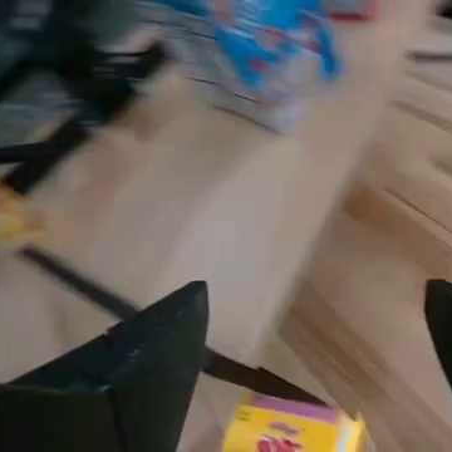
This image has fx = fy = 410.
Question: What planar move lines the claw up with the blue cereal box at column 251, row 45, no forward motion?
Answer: left 3.3 centimetres, up 7.2 centimetres

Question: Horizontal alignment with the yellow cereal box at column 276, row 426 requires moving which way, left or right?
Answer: left

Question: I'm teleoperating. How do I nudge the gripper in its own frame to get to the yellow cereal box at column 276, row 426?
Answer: left 1.5 centimetres, down 12.3 centimetres, forward 7.2 centimetres

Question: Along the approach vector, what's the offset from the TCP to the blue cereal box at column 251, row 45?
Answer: 19.3 centimetres

